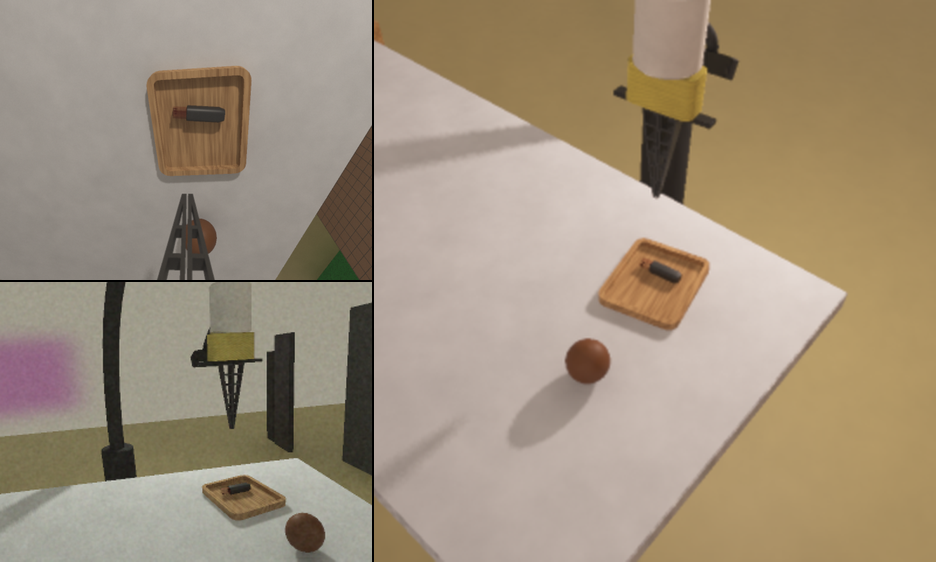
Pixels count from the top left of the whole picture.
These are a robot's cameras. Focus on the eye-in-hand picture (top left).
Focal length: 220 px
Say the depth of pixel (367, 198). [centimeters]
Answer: Depth: 58.9 cm.
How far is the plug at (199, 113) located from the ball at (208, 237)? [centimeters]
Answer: Estimated: 16.8 cm.
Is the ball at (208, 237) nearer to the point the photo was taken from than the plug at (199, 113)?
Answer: Nope.
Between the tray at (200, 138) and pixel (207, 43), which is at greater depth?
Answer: That would be the tray at (200, 138).
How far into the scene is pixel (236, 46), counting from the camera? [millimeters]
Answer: The depth is 221 mm.
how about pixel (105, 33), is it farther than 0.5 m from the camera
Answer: Nope.
